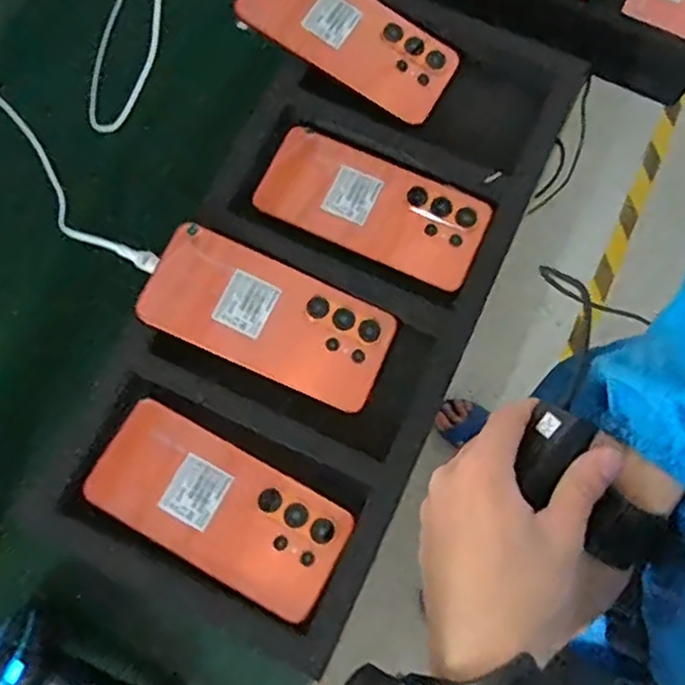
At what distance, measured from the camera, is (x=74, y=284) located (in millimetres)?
672

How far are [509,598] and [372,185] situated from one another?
32.5 centimetres

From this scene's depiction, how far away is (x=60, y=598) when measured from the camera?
2.147ft

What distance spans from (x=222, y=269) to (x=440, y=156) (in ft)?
0.629

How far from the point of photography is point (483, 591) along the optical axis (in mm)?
310

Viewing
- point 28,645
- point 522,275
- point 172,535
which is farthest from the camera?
point 522,275

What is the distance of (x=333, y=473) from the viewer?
0.475m

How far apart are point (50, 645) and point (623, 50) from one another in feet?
2.804

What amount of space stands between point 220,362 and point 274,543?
12.8 centimetres

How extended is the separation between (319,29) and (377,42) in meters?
0.048

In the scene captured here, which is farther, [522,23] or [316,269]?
[522,23]

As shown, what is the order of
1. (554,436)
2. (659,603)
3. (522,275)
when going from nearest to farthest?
(554,436)
(659,603)
(522,275)

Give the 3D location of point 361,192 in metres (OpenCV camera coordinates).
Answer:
(0.015, -0.116, 0.523)

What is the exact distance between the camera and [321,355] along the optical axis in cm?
48.8

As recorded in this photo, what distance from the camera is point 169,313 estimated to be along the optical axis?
47.7 cm

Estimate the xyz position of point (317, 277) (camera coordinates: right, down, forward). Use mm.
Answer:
(-18, -48, 503)

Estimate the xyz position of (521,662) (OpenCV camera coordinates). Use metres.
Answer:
(0.074, 0.132, 0.285)

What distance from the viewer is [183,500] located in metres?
0.465

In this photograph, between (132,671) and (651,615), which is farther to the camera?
(132,671)

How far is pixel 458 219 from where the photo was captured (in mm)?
518

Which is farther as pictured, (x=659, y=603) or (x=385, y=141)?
(x=385, y=141)

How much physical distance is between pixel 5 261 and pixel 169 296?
0.842 feet

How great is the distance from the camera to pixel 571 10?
2.500 ft
